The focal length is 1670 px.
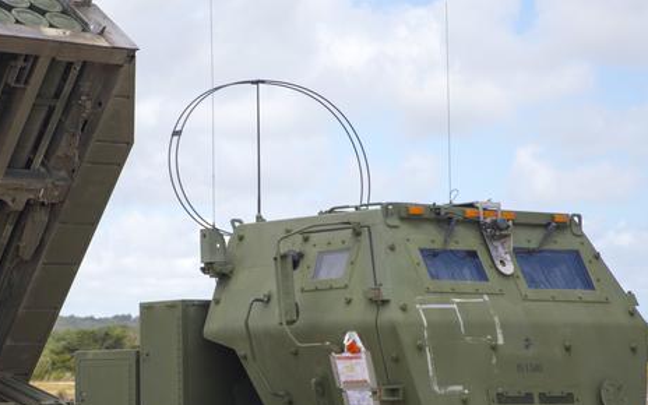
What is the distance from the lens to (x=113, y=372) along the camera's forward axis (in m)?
11.6

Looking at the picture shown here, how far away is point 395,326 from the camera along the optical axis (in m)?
9.61

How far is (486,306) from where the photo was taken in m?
10.1

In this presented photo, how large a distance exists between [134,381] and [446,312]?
2618 mm

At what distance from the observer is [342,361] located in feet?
32.1

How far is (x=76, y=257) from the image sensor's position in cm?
1387

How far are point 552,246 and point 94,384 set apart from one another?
3361 mm

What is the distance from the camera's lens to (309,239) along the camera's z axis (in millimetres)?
10342

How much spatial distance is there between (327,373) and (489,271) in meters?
1.26

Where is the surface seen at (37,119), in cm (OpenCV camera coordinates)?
(-221, -64, 1279)

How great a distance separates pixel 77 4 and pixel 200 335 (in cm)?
324

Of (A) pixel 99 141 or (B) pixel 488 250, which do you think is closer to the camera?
(B) pixel 488 250

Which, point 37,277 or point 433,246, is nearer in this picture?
point 433,246

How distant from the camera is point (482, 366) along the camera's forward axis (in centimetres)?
992

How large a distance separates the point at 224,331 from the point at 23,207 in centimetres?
320

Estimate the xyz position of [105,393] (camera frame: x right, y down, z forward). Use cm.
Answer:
(-153, 134, 1164)

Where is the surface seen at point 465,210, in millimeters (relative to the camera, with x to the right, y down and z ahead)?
(897, 49, 10591)

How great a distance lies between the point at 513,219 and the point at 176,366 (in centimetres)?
239

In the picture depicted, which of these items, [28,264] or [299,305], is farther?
[28,264]

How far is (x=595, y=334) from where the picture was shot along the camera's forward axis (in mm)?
10564

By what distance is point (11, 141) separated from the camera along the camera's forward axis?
12628 millimetres
